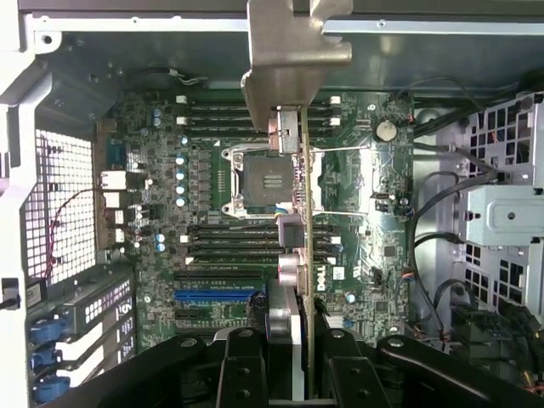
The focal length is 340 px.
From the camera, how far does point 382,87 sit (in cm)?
32.5

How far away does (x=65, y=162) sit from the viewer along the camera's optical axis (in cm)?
25.8

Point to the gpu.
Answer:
(288, 131)

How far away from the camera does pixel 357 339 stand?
110 millimetres

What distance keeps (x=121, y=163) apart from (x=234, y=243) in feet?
0.449

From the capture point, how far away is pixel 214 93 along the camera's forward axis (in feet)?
1.081

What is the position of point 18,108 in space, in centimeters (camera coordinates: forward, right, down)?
(20.1, -15.3, -6.0)

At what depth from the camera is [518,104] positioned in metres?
0.279

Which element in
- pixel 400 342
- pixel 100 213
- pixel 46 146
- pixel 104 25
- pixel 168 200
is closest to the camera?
pixel 400 342

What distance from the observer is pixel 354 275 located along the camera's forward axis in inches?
13.55

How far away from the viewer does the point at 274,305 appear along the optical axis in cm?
12.1

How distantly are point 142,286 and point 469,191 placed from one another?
1.032ft

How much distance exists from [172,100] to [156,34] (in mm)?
142

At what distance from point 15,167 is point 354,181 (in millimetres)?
275

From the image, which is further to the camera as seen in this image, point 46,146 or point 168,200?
point 168,200

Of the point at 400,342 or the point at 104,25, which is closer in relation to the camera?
the point at 400,342

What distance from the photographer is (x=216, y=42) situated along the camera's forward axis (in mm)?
209

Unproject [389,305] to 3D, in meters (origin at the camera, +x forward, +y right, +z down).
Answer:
(0.347, 0.123, 0.102)
